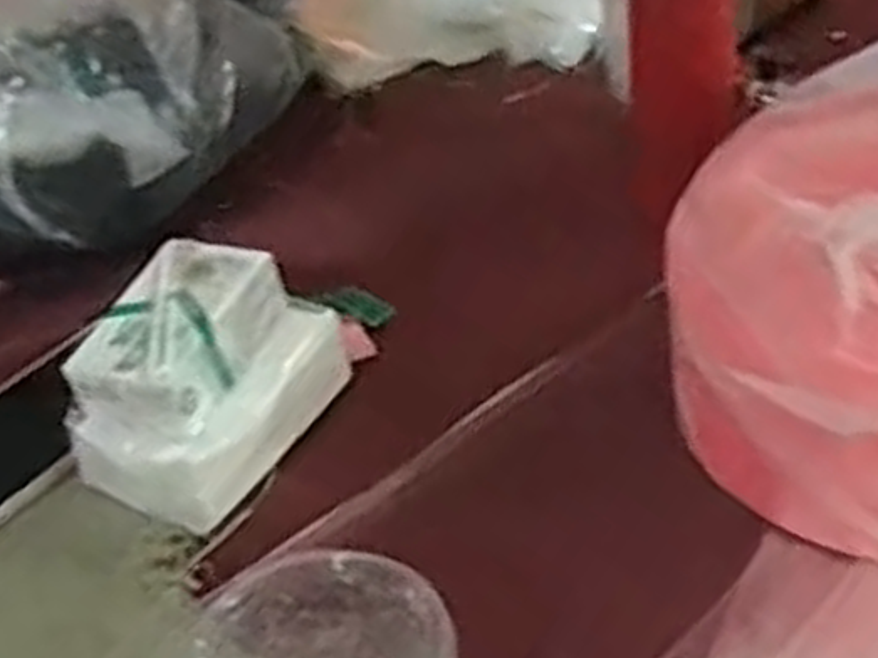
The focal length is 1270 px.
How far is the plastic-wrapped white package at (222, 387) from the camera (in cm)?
69.7
